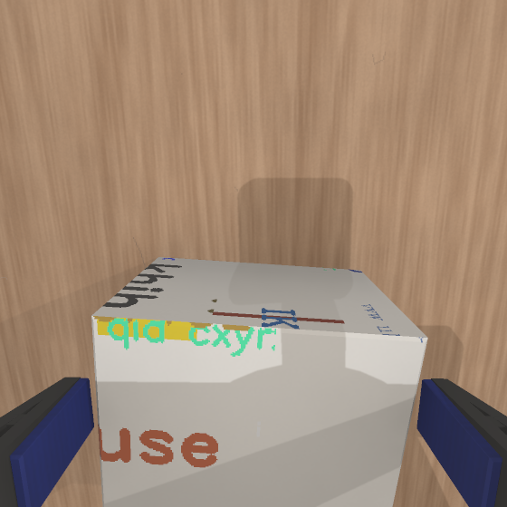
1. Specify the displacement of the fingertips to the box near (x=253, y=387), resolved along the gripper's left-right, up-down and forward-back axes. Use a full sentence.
From the current fingertip position, the box is reached by moving 0.1cm to the left, 0.7cm up and 0.5cm back.
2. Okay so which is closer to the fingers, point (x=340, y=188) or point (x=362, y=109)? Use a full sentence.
If you compare point (x=340, y=188) and point (x=362, y=109), the one nearest the gripper jaws is point (x=340, y=188).
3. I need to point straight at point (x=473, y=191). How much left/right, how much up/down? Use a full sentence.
Getting the TCP in line with point (x=473, y=191) takes 8.0cm to the right and 5.3cm up.
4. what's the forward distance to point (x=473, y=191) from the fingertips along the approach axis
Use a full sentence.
Depth-wise, along the approach, point (x=473, y=191) lies in front of the fingers by 4.8cm.
